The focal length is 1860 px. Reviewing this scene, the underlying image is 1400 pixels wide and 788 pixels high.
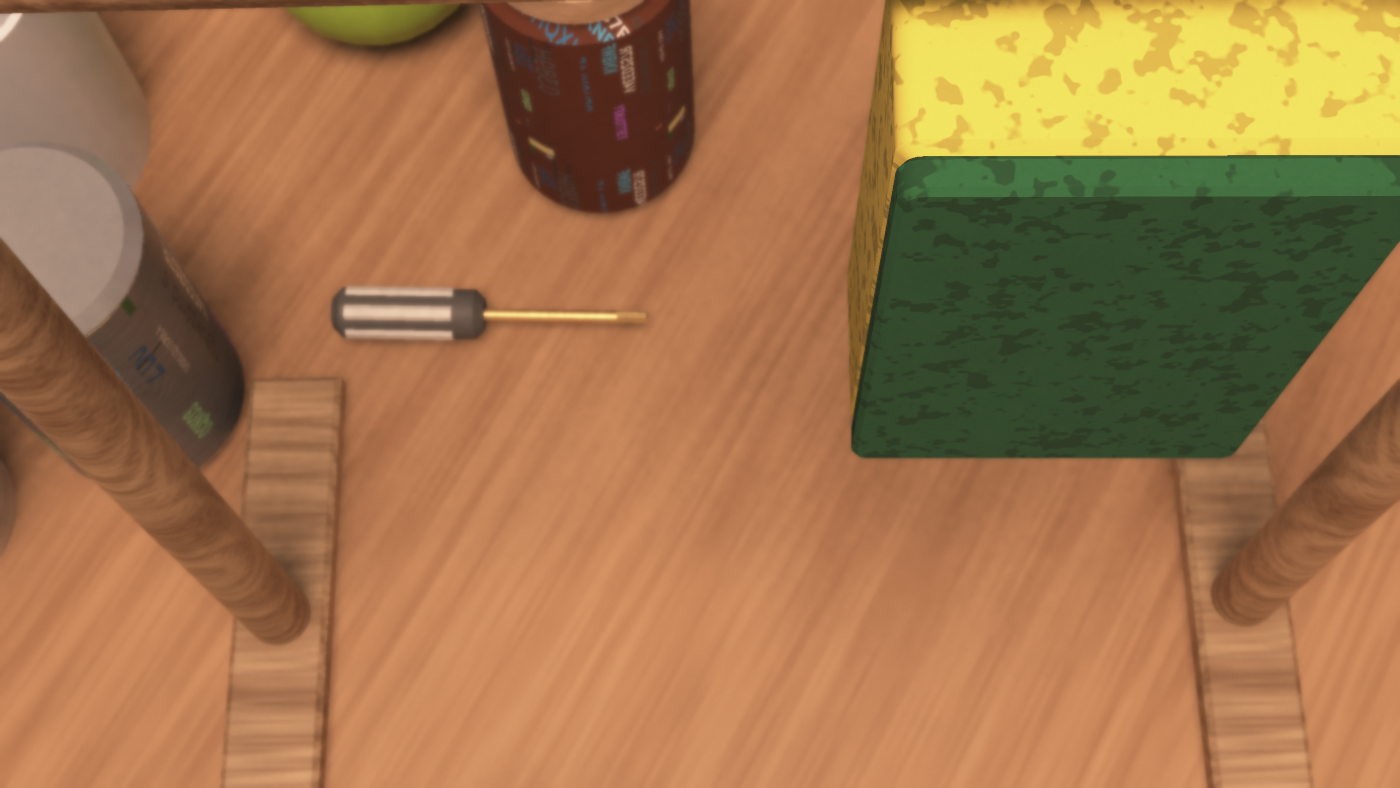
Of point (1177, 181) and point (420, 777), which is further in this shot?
point (420, 777)

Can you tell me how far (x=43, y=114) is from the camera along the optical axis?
1.900 feet

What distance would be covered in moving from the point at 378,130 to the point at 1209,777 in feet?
1.152

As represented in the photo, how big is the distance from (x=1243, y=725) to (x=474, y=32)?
1.156 feet

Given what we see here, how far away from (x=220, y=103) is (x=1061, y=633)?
13.50 inches

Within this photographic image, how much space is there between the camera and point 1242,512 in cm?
58.8

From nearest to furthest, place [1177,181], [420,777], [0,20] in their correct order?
1. [1177,181]
2. [420,777]
3. [0,20]

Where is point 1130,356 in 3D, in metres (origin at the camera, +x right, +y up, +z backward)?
(0.068, 0.006, -0.294)

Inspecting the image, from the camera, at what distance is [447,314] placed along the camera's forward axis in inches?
24.04

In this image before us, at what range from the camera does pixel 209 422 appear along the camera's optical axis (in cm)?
59.2

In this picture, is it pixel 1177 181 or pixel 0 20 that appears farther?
pixel 0 20

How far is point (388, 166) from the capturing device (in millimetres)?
650

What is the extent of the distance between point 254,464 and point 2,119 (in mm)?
131

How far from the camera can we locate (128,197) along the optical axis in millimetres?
514

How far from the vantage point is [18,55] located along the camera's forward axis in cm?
55.3

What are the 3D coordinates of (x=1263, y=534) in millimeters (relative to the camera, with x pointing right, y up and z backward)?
(158, -39, -521)

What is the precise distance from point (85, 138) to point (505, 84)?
0.465ft

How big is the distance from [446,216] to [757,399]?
126mm

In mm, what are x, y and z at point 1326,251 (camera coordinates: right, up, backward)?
(86, 20, -257)

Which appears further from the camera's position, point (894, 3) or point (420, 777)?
point (420, 777)

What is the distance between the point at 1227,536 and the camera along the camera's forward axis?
1.920ft

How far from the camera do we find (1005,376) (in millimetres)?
302

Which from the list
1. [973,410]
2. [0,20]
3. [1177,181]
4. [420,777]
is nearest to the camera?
[1177,181]
